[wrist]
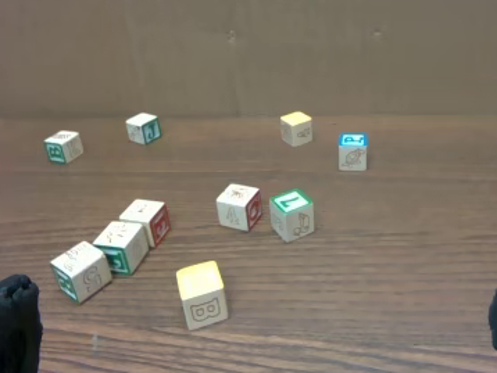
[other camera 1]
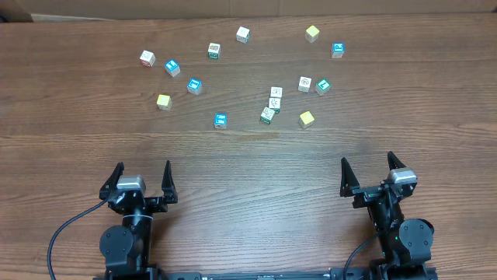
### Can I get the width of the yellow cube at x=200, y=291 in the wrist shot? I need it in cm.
About 2.9 cm.

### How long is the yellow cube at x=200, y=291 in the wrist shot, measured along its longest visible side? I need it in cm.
About 4.3 cm.

